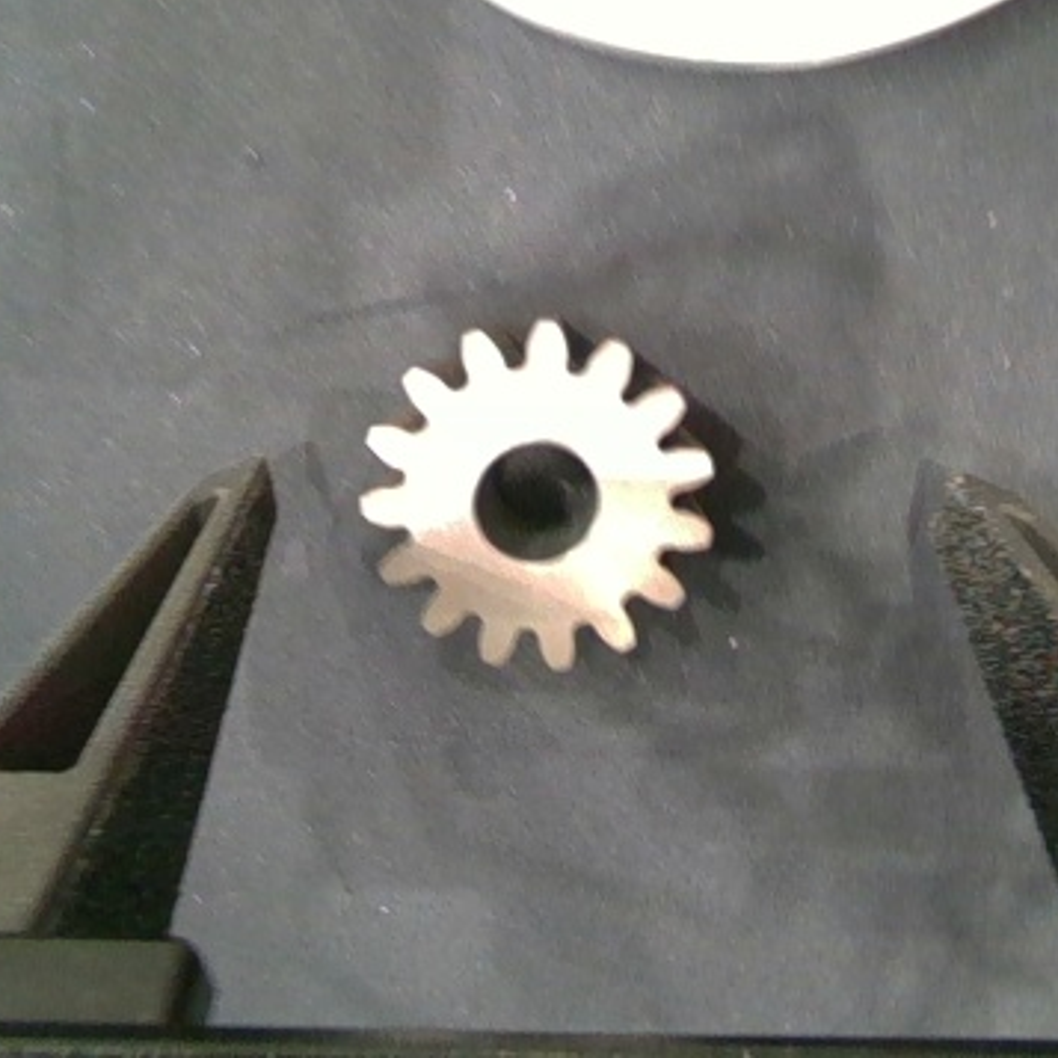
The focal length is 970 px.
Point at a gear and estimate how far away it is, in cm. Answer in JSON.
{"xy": [534, 508], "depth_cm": 13.9}
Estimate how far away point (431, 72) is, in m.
0.129
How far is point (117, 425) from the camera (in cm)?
14.2
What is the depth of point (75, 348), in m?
0.140
